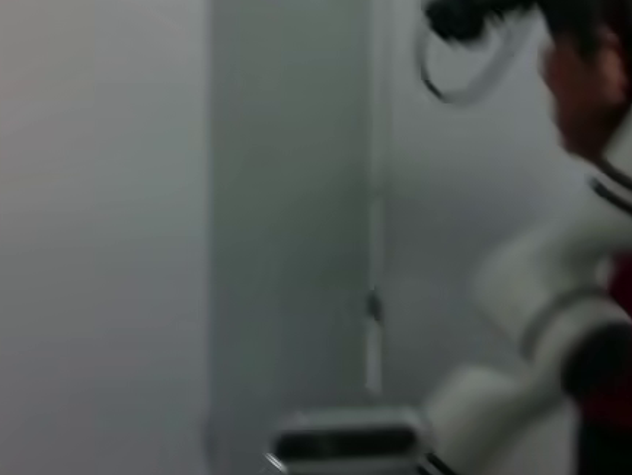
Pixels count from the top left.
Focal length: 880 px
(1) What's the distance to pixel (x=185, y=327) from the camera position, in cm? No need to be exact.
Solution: Approximately 90 cm.
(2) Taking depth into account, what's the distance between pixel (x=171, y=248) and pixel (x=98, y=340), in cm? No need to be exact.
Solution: I'd say 12 cm.
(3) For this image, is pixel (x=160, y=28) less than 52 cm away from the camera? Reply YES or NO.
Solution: NO
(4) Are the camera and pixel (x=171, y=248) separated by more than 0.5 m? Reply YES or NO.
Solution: YES
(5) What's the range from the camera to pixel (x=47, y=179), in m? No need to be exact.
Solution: 0.86 m.
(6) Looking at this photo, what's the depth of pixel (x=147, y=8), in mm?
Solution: The depth is 863 mm.
